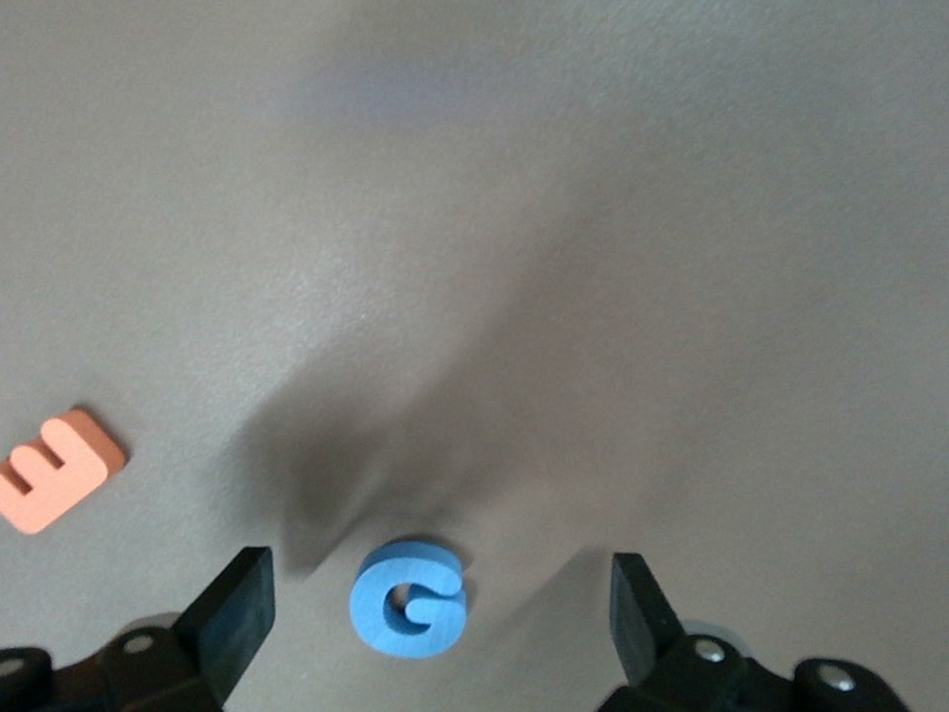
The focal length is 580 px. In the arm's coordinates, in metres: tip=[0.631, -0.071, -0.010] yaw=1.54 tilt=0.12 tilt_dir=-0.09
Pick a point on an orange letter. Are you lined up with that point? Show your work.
Orange letter: at (55, 469)
Spot straight below the gripper: (443, 579)
Error right in the image ≈ -0.096 m
Error up in the image ≈ 0.040 m
Image right, in the arm's axes = (cos(yaw), sin(yaw)) = (cos(1.54), sin(1.54)) = (0.031, 1.000)
Image up, in the arm's axes = (-sin(yaw), cos(yaw)) = (-1.000, 0.031)
Move = error right * image right + error up * image up = -0.096 * (0.031, 1.000) + 0.040 * (-1.000, 0.031) = (-0.043, -0.095) m
Goal = tip + move = (0.631, -0.071) + (-0.043, -0.095) = (0.588, -0.166) m
Length of the move = sqrt((-0.043)^2 + (-0.095)^2) = 0.104 m
Lined up (within 0.02 m)? 0.104 >= 0.02, so no
